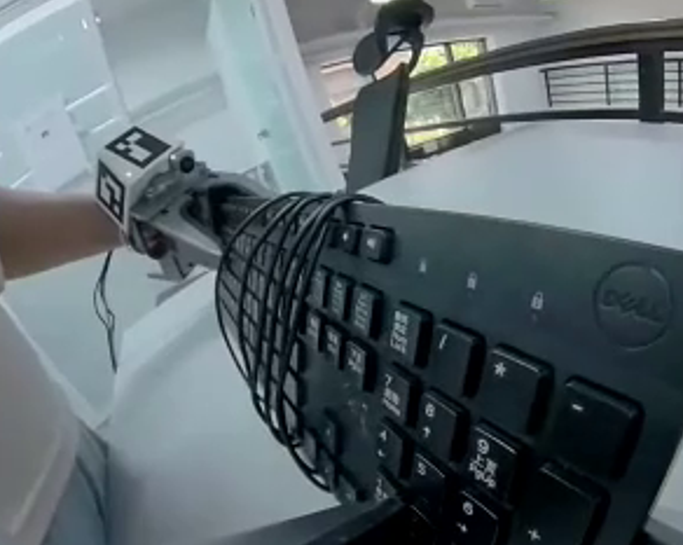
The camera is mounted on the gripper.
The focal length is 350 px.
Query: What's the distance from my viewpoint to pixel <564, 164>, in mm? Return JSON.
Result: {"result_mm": 460}
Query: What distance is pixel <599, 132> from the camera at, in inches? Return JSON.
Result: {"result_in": 24.2}
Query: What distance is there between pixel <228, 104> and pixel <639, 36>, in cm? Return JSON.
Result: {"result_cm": 463.8}
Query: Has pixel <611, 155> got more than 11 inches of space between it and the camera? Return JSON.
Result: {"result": true}
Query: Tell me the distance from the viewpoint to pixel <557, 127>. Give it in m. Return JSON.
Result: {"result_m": 0.758}
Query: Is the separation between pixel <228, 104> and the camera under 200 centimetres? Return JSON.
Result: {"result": false}
